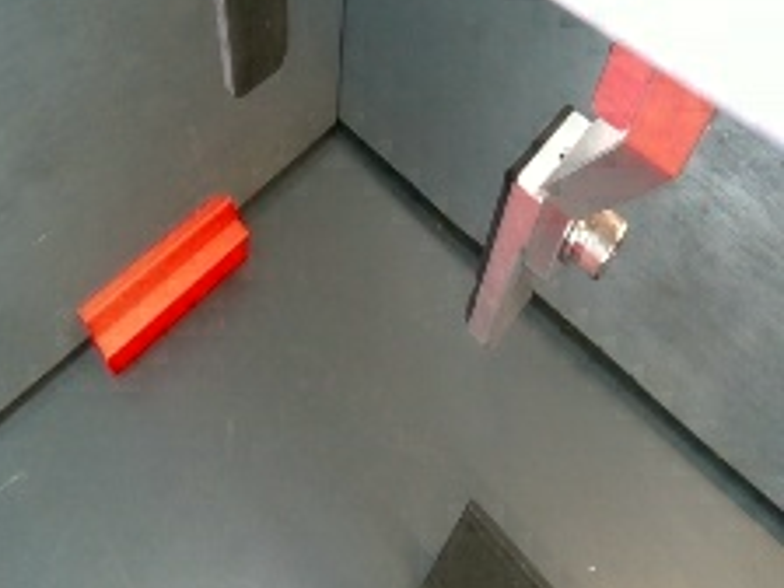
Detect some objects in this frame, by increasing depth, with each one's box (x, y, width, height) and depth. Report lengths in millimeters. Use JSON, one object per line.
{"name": "red plastic block", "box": [595, 46, 119, 132], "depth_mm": 86}
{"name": "red plastic block", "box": [77, 196, 171, 178], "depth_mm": 317}

